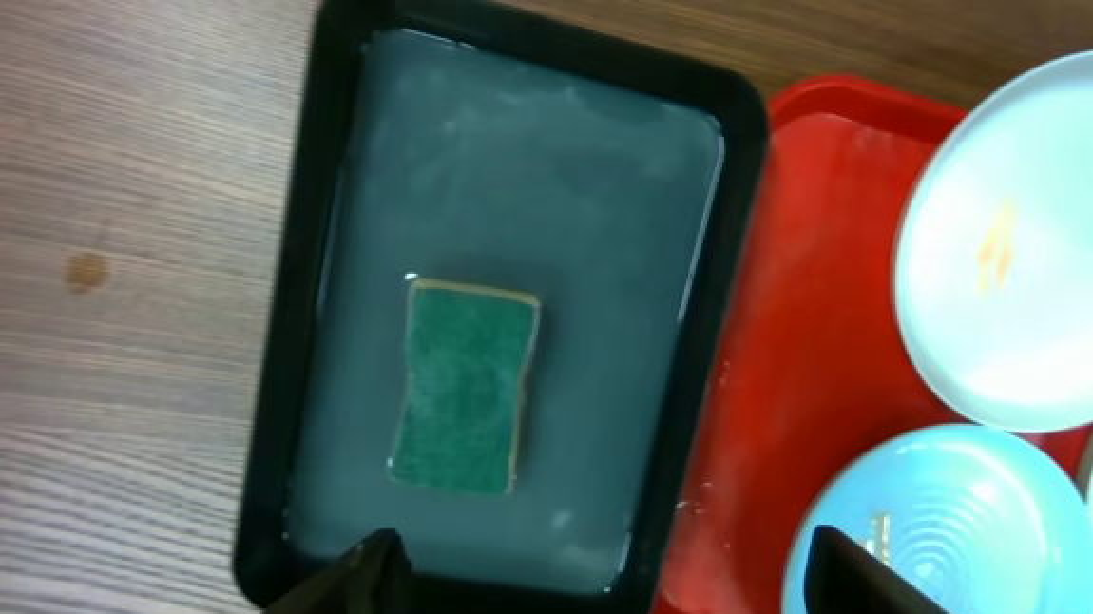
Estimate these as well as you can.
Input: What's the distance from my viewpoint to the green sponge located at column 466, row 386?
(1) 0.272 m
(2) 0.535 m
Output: (1)
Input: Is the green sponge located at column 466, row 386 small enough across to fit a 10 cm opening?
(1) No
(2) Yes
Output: (2)
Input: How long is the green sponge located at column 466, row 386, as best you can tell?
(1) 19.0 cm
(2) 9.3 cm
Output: (2)
